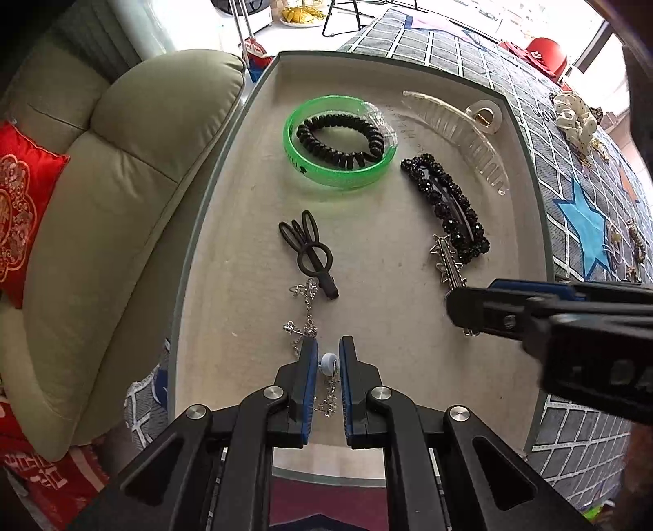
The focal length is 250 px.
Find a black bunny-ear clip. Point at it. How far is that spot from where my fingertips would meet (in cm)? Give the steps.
Where the fingertips would meet: pixel (328, 344), depth ≈ 13.1 cm
Black bunny-ear clip: pixel (310, 255), depth ≈ 14.3 cm
Ahead = object depth − fingertip depth = 14.3 − 13.1 = 1.2 cm
Right of the fingertips ≈ -1.0 cm
Down from the fingertips ≈ -4.8 cm
Total distance = √(ahead² + right² + down²) = √(1.2² + (-1.0)² + (-4.8)²) = 5.0 cm
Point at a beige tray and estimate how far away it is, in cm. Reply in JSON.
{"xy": [229, 229], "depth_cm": 14.6}
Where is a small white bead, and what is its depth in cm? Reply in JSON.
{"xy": [327, 362], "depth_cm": 12.9}
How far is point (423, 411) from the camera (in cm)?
7.4
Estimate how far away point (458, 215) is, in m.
0.14
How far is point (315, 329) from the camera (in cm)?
13.8
